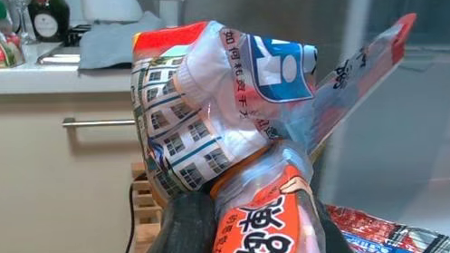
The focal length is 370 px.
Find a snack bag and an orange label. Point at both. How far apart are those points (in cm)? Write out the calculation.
Snack bag: pixel (219, 92), depth ≈ 8.0 cm
Orange label: pixel (257, 235), depth ≈ 6.5 cm
Gap across the image ≈ 2.9 cm
Depth gap = 8.0 - 6.5 = 1.5 cm
Straight-line distance = √(gap across the image² + depth gap²) = √(2.9² + 1.5²) = 3.3 cm
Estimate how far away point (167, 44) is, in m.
0.09
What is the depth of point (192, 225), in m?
0.07
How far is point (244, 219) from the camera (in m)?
0.07
